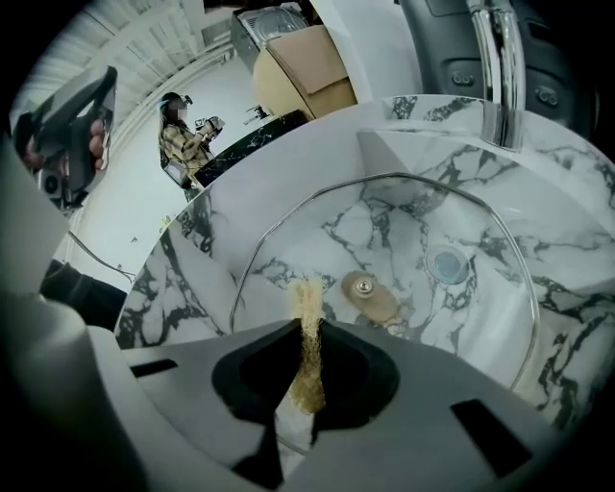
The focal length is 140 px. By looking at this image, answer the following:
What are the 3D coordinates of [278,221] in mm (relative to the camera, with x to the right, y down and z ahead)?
(-50, -44, 235)

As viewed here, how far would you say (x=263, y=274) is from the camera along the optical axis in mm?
253

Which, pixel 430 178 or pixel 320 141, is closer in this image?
pixel 430 178

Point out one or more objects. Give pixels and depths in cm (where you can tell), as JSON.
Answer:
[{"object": "chrome faucet", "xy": [500, 77]}, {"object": "drain", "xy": [446, 264]}, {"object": "marble sink basin", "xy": [230, 202], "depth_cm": 18.4}, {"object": "glass pot lid", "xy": [384, 288]}]

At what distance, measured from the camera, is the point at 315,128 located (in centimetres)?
17.4

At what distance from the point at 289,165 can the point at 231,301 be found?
22.0cm

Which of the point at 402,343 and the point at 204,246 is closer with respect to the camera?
the point at 402,343

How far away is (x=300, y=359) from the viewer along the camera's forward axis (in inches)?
3.71

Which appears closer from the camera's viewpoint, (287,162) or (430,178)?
(430,178)

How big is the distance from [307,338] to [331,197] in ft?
0.746

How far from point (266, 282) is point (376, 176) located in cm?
26.9

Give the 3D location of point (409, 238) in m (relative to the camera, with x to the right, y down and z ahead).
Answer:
(0.149, -0.014, 0.188)

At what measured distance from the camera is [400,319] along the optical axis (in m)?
0.134

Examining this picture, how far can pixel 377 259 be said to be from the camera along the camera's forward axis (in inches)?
7.49

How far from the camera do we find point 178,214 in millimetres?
157

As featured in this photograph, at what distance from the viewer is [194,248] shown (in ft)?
0.615

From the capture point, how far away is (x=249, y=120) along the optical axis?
0.786 metres
